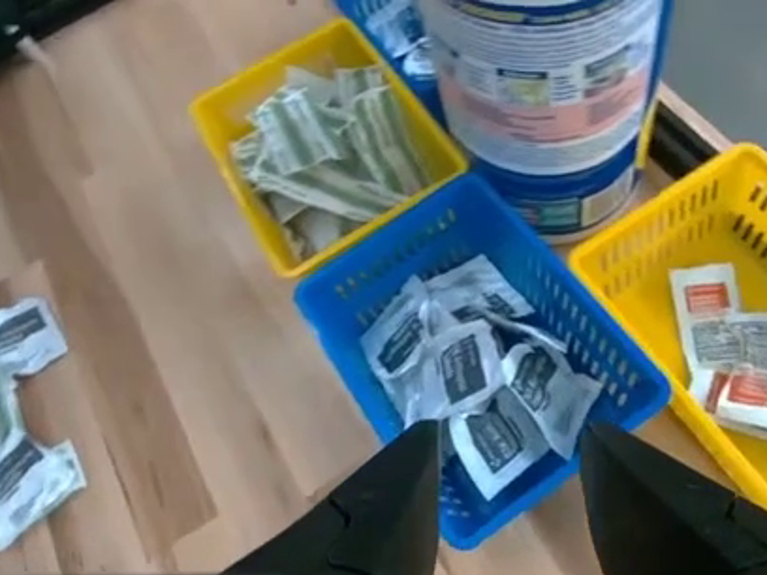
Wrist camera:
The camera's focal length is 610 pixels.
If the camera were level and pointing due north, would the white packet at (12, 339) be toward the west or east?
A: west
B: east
A

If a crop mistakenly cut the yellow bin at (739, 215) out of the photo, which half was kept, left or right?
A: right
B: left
B

